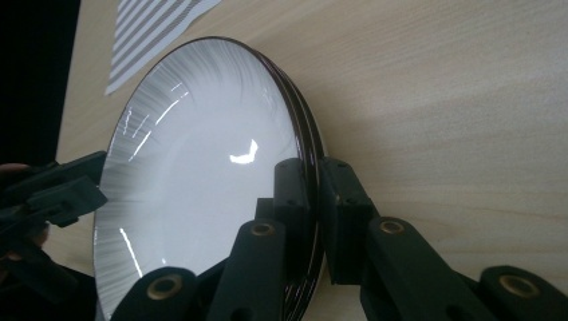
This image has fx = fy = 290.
**Check: pixel 482,96 nearer than 20 cm to camera?**
yes

**Give me the depth of the plate at 194,154.**
~21.0 cm

**Any idea how far pixel 357,170 is from the plate at 194,154?**
~12.0 cm

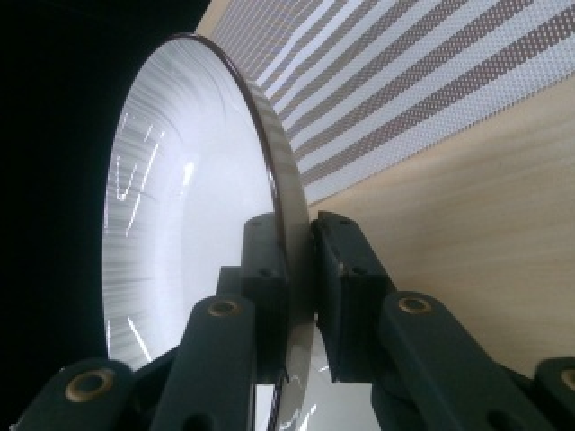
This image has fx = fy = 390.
**Check: the placemat at 421,81 nearer than 9 cm to camera?**
no

**Give me the depth of pixel 308,282.**
~9.2 cm

**Any idea how far pixel 214,404 is from the placemat at 421,81?**
~20.5 cm

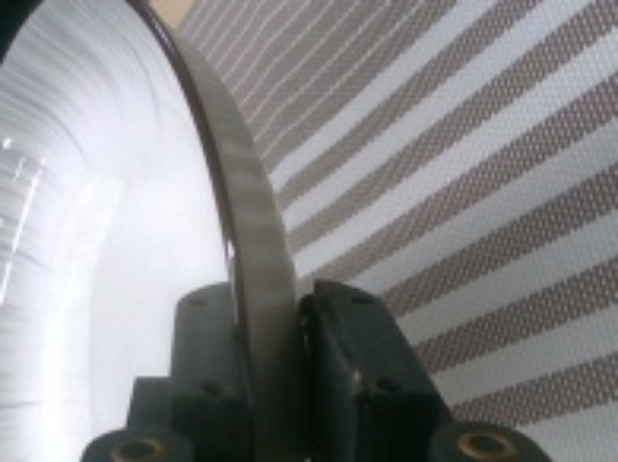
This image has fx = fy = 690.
**Check: pixel 454,286 nearer than 10 cm to camera?**
no

**Give me the depth of pixel 610,61.**
~19.6 cm

**Any idea how far the placemat at 568,147 is from pixel 610,61?**
~2.3 cm

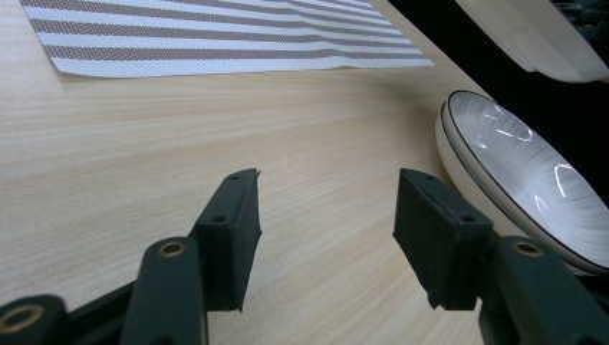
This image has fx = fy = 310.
**Check: the resting plate at 524,187 nearer than 70 cm to camera?**
yes

**Give me the depth of the lifted plate at 530,36.**
~21.5 cm

**Any idea how far the lifted plate at 530,36 is from the placemat at 216,36?**
~22.5 cm

